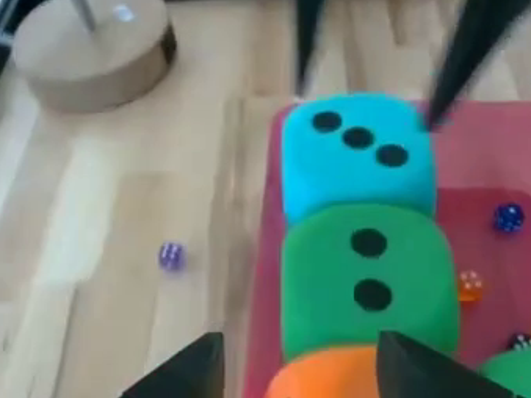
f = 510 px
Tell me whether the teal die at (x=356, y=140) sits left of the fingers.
No.
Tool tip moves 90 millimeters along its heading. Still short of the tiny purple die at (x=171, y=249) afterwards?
Yes.
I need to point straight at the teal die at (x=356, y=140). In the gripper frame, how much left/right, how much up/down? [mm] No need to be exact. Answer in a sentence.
The alignment correction needed for the teal die at (x=356, y=140) in the gripper's frame is 42 millimeters to the right and 24 millimeters up.
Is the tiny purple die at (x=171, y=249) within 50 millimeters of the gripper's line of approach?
No.
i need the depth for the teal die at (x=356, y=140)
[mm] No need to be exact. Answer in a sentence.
From the lens, the teal die at (x=356, y=140) is about 271 millimeters away.
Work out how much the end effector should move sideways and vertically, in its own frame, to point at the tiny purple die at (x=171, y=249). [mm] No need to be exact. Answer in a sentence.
The sideways and vertical offset from the gripper's axis to the tiny purple die at (x=171, y=249) is 67 millimeters to the left and 50 millimeters down.
